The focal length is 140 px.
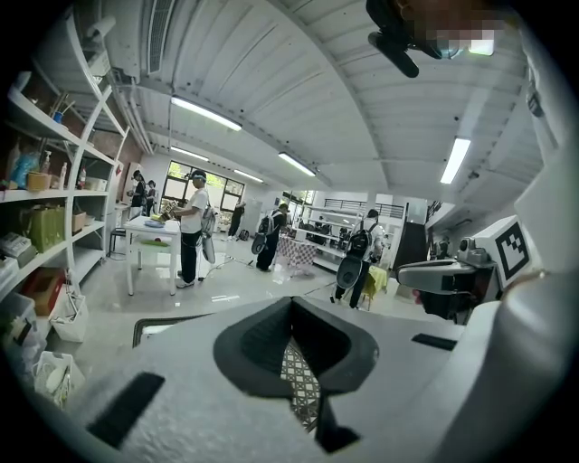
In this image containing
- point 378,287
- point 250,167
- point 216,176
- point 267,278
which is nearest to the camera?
point 378,287

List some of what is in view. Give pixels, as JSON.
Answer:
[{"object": "white table", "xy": [149, 238]}]

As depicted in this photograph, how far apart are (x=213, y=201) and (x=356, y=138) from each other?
16.922ft

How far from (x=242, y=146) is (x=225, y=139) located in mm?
476

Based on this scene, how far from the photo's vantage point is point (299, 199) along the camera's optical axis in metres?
5.714

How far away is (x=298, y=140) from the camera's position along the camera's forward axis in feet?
8.487

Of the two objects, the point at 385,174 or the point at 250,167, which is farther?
the point at 250,167

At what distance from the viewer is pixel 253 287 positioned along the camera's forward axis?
2.043 m

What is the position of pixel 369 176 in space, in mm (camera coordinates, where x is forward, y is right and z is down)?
(3221, 2168, -1439)

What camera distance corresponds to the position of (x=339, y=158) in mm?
2852

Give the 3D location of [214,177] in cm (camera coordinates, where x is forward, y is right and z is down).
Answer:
(478.2, -289.8, -206.4)

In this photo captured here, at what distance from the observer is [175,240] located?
47.38 inches

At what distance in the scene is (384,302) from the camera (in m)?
2.266

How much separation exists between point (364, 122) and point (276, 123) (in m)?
1.546

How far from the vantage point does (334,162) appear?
10.099 feet

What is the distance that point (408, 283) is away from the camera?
0.151 meters

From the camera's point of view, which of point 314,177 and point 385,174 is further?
point 314,177

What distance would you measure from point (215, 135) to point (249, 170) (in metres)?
1.909
